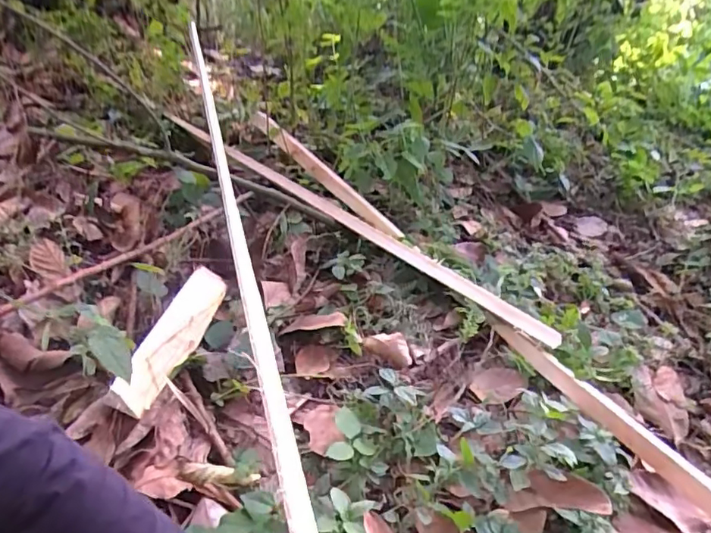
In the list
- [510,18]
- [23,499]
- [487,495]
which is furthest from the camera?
[510,18]

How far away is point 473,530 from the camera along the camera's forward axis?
61.8 cm

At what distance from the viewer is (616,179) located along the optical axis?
1366mm

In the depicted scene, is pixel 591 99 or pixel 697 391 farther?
pixel 591 99

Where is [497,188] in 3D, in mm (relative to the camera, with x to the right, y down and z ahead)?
(359, -198, 1339)

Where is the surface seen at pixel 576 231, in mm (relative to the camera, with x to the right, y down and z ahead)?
(541, -86, 1297)

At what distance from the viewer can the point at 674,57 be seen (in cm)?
184.9

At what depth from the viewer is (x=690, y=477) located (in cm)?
68.1

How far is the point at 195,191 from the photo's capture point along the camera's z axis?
108.8 centimetres

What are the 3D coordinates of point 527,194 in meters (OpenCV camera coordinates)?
(0.445, -0.185, 1.366)

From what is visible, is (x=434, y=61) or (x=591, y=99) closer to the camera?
(x=434, y=61)

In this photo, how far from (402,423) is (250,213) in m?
0.585

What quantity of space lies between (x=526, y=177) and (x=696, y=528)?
2.963ft

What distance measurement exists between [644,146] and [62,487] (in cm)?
167.4

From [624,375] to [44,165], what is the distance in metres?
1.211

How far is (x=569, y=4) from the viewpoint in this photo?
2.262m

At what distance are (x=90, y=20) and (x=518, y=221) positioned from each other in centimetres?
134.3

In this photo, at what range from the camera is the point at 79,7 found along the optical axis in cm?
157.5

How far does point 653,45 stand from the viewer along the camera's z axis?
182.9cm

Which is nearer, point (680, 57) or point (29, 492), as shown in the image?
point (29, 492)

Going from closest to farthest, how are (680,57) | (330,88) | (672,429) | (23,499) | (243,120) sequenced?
(23,499) < (672,429) < (243,120) < (330,88) < (680,57)

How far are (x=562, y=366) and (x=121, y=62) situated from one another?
1.342 metres

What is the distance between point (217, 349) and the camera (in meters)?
0.820
